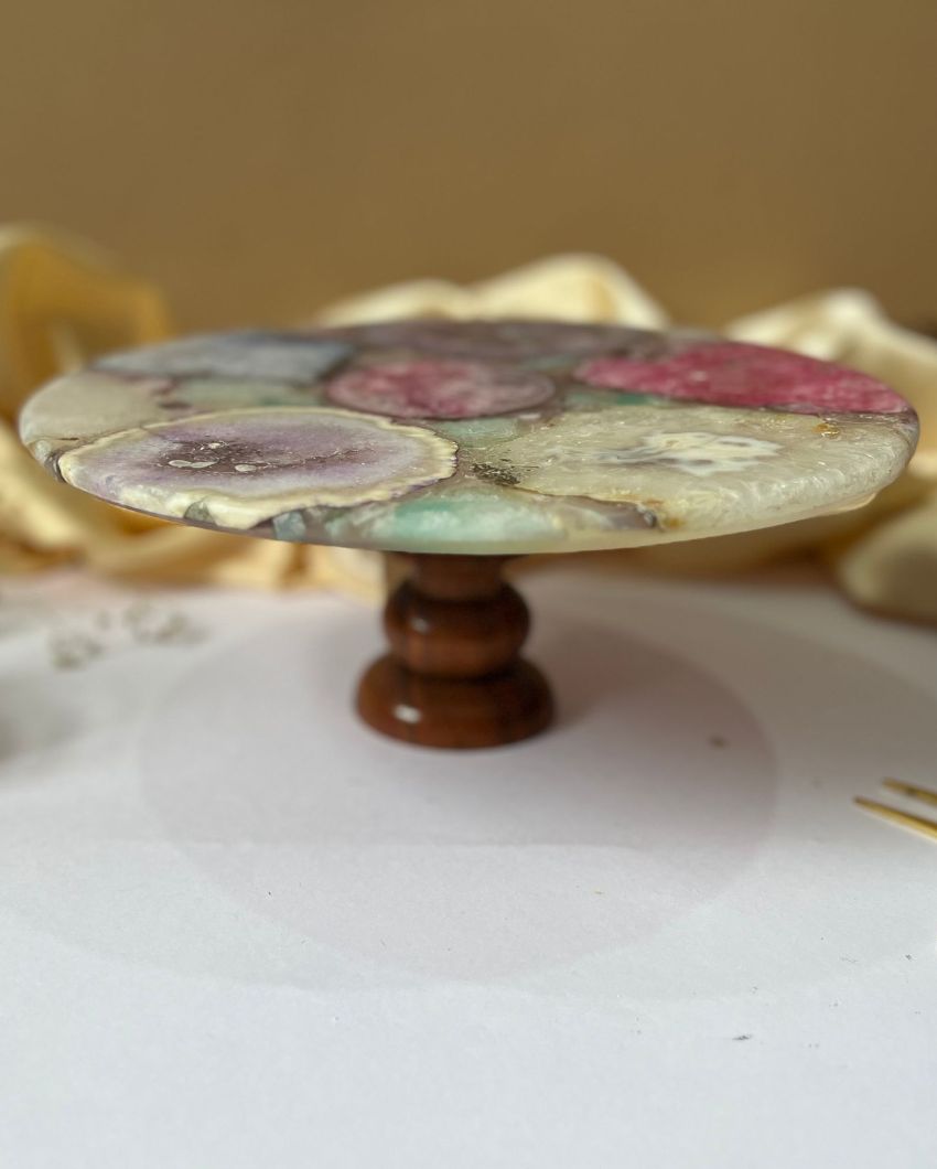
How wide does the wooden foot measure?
2.7 inches.

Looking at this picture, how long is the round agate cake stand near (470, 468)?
11.0 inches.

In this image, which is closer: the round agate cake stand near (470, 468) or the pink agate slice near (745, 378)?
The round agate cake stand.

